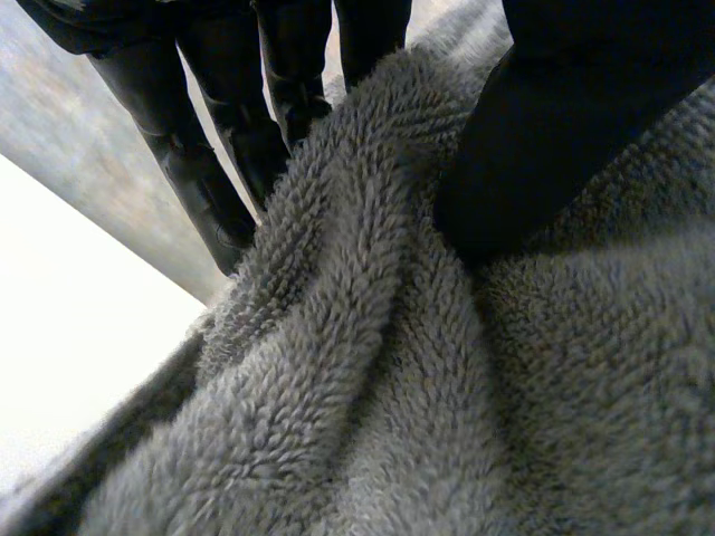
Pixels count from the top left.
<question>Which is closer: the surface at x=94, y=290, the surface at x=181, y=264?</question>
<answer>The surface at x=94, y=290.</answer>
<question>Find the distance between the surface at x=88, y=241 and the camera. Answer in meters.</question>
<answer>0.405m.</answer>
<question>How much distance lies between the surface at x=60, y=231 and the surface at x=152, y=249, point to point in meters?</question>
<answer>0.079m.</answer>
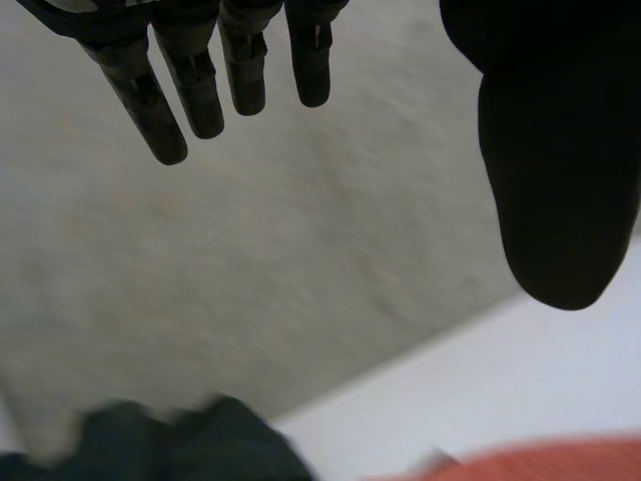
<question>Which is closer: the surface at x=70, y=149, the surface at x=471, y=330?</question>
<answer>The surface at x=70, y=149.</answer>
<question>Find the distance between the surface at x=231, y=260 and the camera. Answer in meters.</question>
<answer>0.656m.</answer>
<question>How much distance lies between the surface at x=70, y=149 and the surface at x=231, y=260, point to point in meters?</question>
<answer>0.302m.</answer>
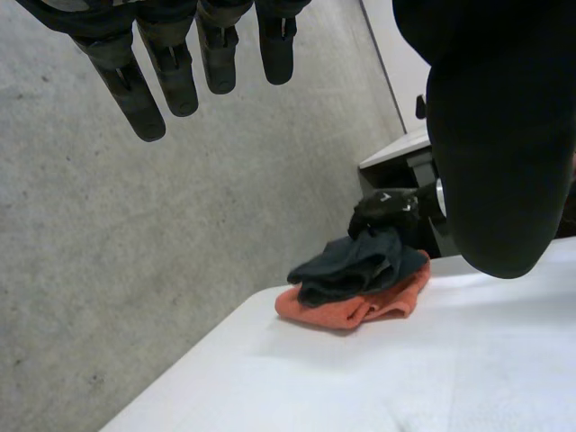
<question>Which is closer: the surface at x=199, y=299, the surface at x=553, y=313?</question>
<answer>The surface at x=553, y=313.</answer>
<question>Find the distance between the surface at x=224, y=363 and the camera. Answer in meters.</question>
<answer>0.626m.</answer>
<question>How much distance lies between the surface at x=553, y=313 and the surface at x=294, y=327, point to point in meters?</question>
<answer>0.392m.</answer>
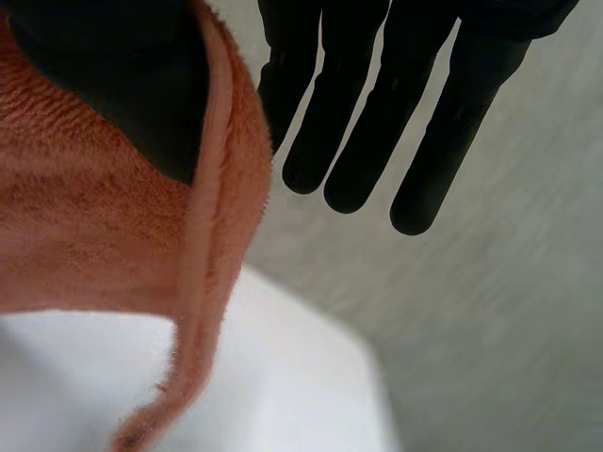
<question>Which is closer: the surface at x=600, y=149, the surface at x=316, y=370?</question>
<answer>The surface at x=316, y=370.</answer>
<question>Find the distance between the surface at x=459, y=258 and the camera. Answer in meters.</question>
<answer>0.645m.</answer>
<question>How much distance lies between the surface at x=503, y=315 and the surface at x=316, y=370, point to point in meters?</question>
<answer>0.380m.</answer>
